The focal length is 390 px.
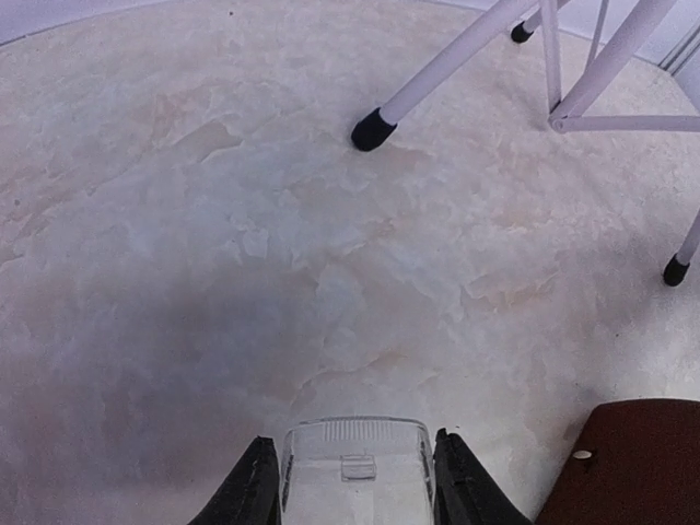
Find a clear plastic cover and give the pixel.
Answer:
[354,480]

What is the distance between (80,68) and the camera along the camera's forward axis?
230mm

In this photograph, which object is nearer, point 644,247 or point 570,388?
point 570,388

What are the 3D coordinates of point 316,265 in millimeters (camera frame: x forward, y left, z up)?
(202, 18, -1)

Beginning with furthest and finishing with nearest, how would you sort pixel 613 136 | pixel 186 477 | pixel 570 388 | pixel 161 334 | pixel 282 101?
pixel 613 136
pixel 282 101
pixel 570 388
pixel 161 334
pixel 186 477

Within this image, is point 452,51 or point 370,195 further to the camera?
point 370,195

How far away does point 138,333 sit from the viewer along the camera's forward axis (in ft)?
0.55

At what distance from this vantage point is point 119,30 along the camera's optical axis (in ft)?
0.83

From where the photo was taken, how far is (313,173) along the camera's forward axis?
22.5cm

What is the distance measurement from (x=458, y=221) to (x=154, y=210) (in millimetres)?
180

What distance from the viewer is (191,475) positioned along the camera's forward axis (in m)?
0.15

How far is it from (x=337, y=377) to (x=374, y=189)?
0.11m

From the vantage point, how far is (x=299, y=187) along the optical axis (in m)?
0.22

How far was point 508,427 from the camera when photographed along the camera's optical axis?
18.5cm

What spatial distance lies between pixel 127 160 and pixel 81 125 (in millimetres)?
57

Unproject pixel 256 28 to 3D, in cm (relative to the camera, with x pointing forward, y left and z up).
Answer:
(27.6, 7.9, 19.6)

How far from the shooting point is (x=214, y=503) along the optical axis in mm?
62

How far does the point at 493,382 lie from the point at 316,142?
17.7 centimetres
